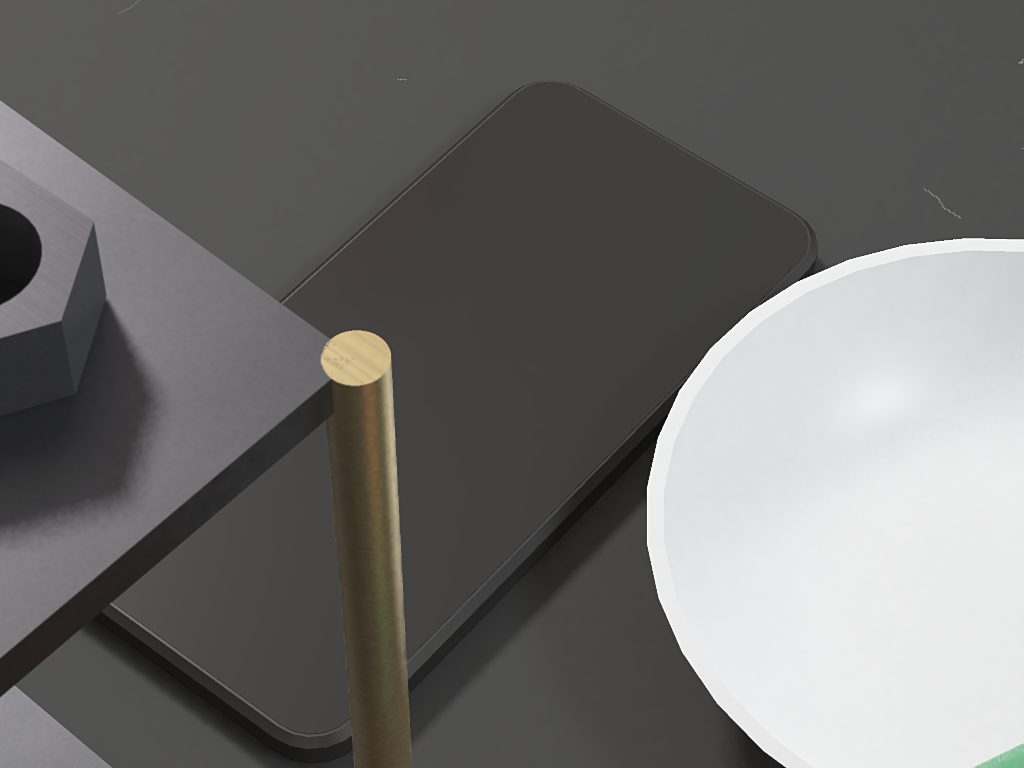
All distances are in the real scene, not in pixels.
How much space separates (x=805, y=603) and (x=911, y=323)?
0.198 ft

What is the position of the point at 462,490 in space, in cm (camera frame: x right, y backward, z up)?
(-0.9, -52.9, -2.0)

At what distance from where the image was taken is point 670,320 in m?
0.554

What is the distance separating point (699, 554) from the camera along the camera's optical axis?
0.509 m

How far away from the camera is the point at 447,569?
51.9 centimetres

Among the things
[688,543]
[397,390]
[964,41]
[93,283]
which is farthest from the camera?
[964,41]

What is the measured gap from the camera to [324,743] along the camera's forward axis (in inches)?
19.59

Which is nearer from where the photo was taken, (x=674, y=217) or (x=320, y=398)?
(x=320, y=398)

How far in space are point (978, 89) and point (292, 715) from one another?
20.8 cm

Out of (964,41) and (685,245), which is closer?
(685,245)

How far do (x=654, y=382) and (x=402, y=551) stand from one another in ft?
0.199

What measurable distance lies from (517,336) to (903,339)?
73 mm

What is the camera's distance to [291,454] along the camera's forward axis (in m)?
0.534

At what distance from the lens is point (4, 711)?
1.647ft

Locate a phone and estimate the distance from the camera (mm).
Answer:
(498, 396), 543 mm

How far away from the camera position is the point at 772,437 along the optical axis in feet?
1.742

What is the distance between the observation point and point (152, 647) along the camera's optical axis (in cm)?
51.0

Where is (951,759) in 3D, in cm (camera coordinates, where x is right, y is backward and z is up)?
(7.6, -49.9, -6.5)
